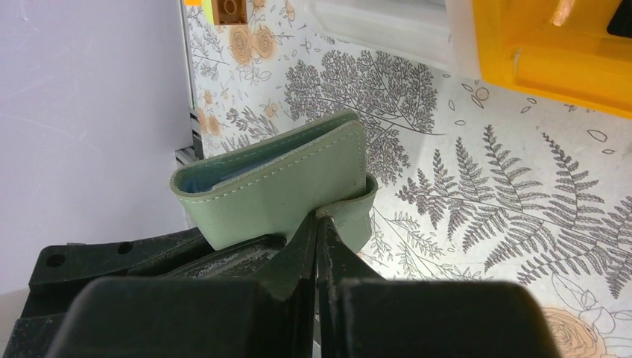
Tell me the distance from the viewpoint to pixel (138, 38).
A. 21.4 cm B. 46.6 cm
B
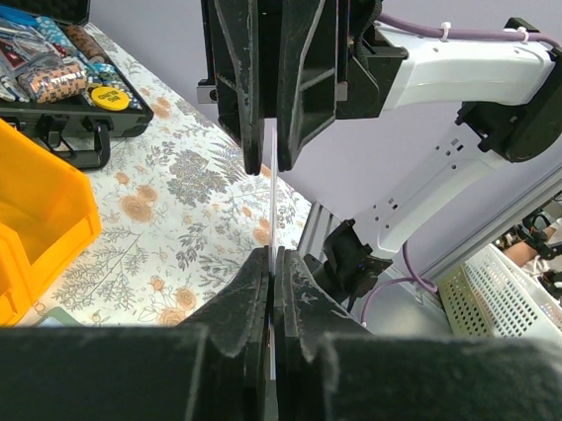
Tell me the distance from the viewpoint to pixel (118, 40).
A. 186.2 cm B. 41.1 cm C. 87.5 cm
C
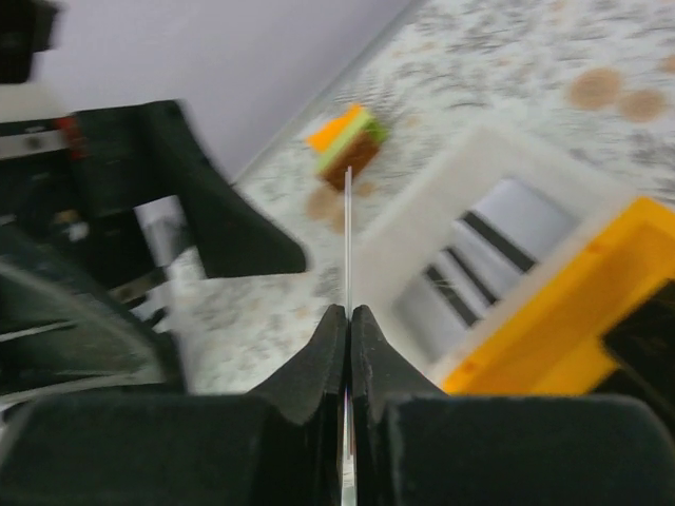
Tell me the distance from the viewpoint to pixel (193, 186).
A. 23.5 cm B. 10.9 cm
A
